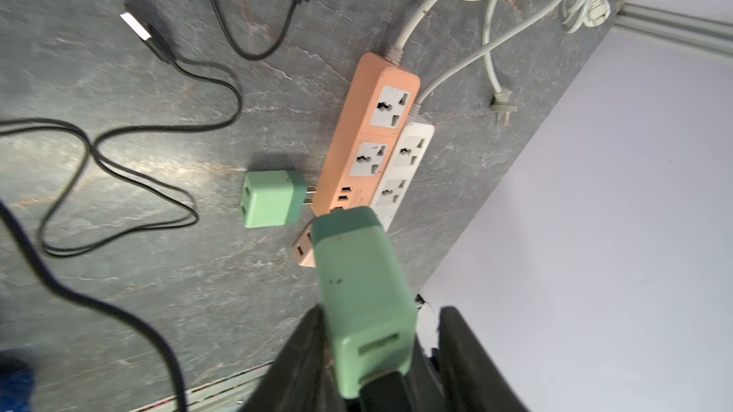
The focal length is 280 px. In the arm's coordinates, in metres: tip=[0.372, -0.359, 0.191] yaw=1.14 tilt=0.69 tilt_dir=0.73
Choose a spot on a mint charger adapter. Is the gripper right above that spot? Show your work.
Mint charger adapter: at (362, 272)
Where the gripper would land: (231, 106)
Gap right in the picture ≈ -0.001 m
Gap up in the picture ≈ 0.026 m, after correcting for the viewing angle (in raw pixels, the point is below the landing spot)
Picture right, in the arm's axes = (cos(yaw), sin(yaw)) = (cos(1.14), sin(1.14)) = (0.418, 0.909)
Picture up, in the arm's axes = (-sin(yaw), cos(yaw)) = (-0.909, 0.418)
Move = gap right × picture right + gap up × picture up = -0.001 × (0.418, 0.909) + 0.026 × (-0.909, 0.418) = (-0.024, 0.010) m
Goal = tip + move = (0.372, -0.359) + (-0.024, 0.010) = (0.348, -0.349) m
Length of the move = √((-0.024)² + 0.010²) = 0.026 m
Lined up (within 0.02 m)? 0.026 ≥ 0.02, so no
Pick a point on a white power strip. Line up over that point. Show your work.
White power strip: at (407, 161)
Where the gripper would land: (231, 106)
Gap right in the picture ≈ 0.140 m
Gap up in the picture ≈ -0.095 m
Picture right, in the arm's axes = (cos(yaw), sin(yaw)) = (cos(1.14), sin(1.14)) = (0.418, 0.909)
Picture up, in the arm's axes = (-sin(yaw), cos(yaw)) = (-0.909, 0.418)
Move = gap right × picture right + gap up × picture up = 0.140 × (0.418, 0.909) + (-0.095) × (-0.909, 0.418) = (0.145, 0.088) m
Goal = tip + move = (0.372, -0.359) + (0.145, 0.088) = (0.517, -0.271) m
Length of the move = √(0.145² + 0.088²) = 0.170 m
Already lined up (within 0.02 m)? 0.170 ≥ 0.02, so no
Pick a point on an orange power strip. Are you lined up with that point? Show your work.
Orange power strip: at (376, 134)
Where the gripper would land: (231, 106)
Gap right in the picture ≈ 0.099 m
Gap up in the picture ≈ -0.045 m
Picture right, in the arm's axes = (cos(yaw), sin(yaw)) = (cos(1.14), sin(1.14)) = (0.418, 0.909)
Picture up, in the arm's axes = (-sin(yaw), cos(yaw)) = (-0.909, 0.418)
Move = gap right × picture right + gap up × picture up = 0.099 × (0.418, 0.909) + (-0.045) × (-0.909, 0.418) = (0.082, 0.071) m
Goal = tip + move = (0.372, -0.359) + (0.082, 0.071) = (0.454, -0.288) m
Length of the move = √(0.082² + 0.071²) = 0.108 m
Lined up (within 0.02 m)? 0.108 ≥ 0.02, so no
